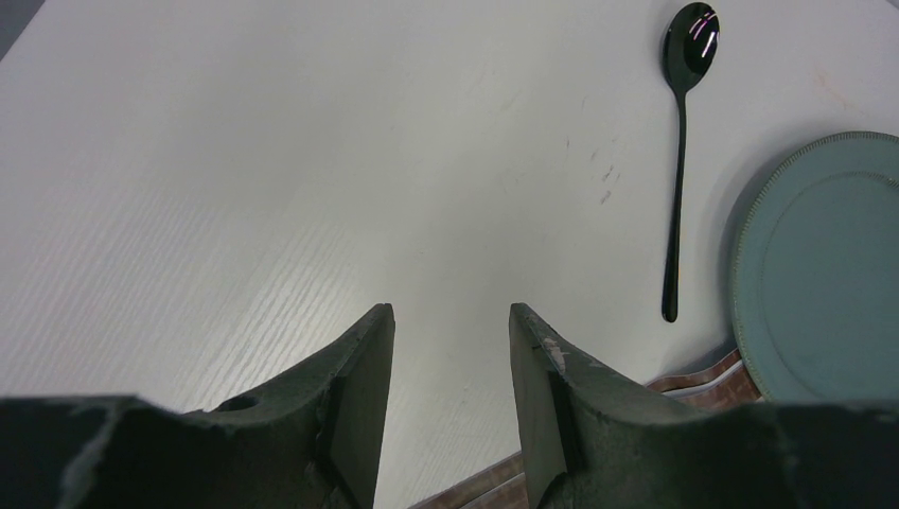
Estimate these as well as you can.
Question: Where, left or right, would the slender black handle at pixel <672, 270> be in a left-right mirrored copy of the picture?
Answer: Left.

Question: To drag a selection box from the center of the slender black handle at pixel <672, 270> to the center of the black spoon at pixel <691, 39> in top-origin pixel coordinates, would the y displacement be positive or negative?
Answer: Negative.

